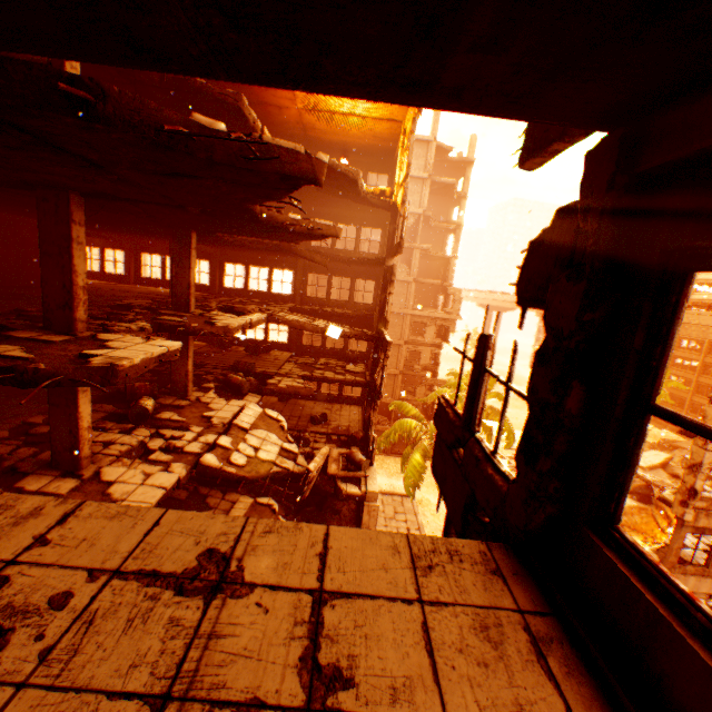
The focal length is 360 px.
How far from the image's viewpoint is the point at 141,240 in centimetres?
2092

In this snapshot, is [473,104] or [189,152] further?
[189,152]

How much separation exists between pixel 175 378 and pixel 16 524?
11088 millimetres

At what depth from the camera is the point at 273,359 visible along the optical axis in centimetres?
1970

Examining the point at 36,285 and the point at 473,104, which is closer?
the point at 473,104

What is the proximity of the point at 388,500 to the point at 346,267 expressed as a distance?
1914 cm

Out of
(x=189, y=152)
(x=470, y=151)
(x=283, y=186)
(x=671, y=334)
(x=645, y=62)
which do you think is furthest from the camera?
(x=470, y=151)

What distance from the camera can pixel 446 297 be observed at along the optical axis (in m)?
39.4

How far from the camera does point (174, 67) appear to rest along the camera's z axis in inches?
73.1

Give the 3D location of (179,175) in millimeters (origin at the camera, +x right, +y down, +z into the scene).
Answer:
(-2213, -2269, 4469)

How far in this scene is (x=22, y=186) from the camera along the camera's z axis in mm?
6766

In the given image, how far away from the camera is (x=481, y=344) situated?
159 inches

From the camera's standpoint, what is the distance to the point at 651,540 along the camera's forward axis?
89.7ft

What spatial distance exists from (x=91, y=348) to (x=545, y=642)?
7368mm

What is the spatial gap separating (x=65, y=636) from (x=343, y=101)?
56.3 ft

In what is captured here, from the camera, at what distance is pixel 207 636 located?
64.7 inches

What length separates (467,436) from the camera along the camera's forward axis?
13.5 feet

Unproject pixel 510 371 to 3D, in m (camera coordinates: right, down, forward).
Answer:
(1.46, 0.14, 3.37)

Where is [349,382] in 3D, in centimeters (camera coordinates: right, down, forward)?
(-31, 131, 1784)

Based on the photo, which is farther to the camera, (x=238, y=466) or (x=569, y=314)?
(x=238, y=466)

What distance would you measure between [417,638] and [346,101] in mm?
17078

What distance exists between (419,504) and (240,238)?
2474 cm

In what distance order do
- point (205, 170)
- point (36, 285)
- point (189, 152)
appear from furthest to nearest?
point (36, 285), point (205, 170), point (189, 152)
